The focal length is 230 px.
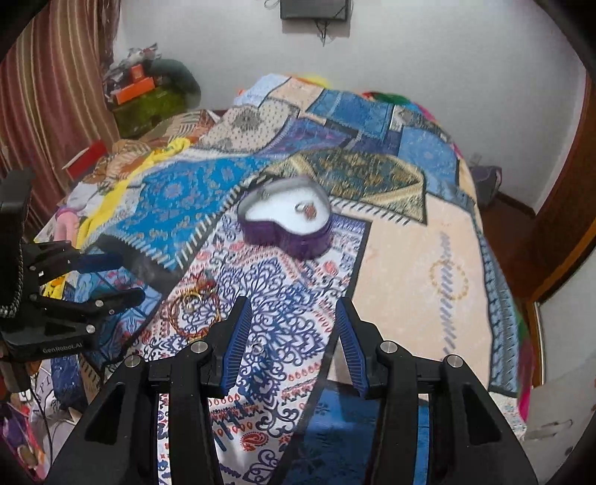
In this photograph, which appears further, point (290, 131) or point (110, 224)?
point (290, 131)

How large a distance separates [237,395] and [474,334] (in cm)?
22.0

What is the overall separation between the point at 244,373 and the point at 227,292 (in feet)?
0.262

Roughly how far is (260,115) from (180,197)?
0.425 m

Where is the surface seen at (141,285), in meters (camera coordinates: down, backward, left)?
(0.043, -0.215, 0.165)

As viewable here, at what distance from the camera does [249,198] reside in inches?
9.99

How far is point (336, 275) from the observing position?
0.211 meters

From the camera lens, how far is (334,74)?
45.01 inches

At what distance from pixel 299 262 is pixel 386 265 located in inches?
3.57

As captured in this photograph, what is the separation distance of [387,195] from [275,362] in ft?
0.848

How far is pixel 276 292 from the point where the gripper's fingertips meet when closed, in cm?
7.3

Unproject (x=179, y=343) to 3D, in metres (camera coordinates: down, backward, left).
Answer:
(0.083, -0.170, 0.095)

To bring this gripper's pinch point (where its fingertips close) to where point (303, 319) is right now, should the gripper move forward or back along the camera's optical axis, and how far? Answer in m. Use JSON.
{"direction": "forward", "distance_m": 0.044}

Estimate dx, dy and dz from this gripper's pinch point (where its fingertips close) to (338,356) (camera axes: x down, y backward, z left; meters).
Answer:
(0.043, -0.022, -0.033)

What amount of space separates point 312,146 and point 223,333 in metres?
0.403

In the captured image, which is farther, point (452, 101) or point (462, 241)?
point (452, 101)

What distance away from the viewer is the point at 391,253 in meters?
0.234

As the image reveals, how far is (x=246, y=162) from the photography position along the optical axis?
1.232ft

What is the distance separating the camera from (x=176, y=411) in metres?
0.046

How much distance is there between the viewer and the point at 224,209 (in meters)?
0.281

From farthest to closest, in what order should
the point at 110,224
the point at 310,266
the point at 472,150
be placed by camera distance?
the point at 472,150
the point at 110,224
the point at 310,266

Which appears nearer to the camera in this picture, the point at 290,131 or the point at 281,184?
the point at 281,184

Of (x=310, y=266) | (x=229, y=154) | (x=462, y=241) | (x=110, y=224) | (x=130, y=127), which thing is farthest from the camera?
(x=130, y=127)

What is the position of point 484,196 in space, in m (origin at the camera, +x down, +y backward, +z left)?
(-0.322, -1.053, -1.236)

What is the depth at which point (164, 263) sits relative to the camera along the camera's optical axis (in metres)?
0.232

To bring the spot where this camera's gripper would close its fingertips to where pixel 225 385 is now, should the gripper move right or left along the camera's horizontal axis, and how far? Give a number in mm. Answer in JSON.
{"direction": "left", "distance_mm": 23}

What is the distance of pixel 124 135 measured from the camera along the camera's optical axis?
51.83 inches
